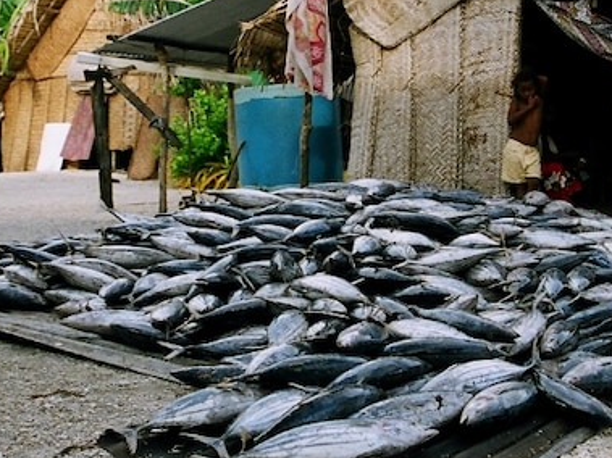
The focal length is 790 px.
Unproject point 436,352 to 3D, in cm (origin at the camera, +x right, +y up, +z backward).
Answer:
(51, -47, -308)

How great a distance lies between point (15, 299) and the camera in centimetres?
459

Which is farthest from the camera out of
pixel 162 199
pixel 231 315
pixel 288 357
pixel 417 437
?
pixel 162 199

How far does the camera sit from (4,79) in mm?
19666

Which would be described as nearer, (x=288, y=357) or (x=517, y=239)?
(x=288, y=357)

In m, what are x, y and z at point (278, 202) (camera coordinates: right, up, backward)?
(-0.18, 0.20, -5.75)

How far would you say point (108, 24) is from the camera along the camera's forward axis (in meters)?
17.1

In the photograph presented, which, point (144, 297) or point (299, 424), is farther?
point (144, 297)

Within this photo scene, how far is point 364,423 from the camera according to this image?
7.88 ft

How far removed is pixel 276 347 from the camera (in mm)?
3184

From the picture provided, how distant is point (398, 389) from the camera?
2.80 meters

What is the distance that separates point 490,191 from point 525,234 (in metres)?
2.56

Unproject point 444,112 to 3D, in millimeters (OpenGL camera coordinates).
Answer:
(1364, 1150, -7630)

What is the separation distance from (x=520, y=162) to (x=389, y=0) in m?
2.26

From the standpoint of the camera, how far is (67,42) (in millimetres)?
18095

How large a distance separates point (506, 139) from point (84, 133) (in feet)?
40.4

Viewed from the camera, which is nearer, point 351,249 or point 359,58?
point 351,249

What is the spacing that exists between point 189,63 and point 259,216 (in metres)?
4.96

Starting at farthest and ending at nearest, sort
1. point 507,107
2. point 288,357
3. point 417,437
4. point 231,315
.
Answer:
point 507,107
point 231,315
point 288,357
point 417,437

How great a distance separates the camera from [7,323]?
4144 mm

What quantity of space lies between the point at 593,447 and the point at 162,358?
6.29ft

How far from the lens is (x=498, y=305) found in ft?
12.9

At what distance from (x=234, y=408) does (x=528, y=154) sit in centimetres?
519
